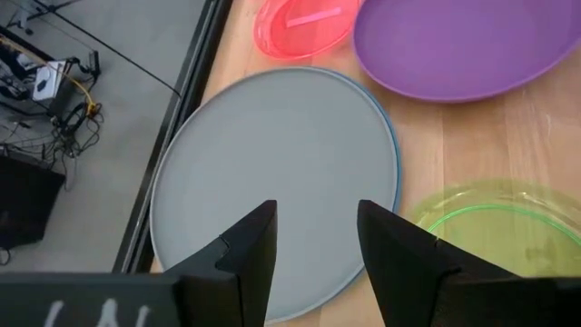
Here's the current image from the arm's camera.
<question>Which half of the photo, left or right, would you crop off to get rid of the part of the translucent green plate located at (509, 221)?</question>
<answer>Right.</answer>
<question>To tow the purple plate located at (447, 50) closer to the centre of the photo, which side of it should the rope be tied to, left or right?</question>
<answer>Left.</answer>
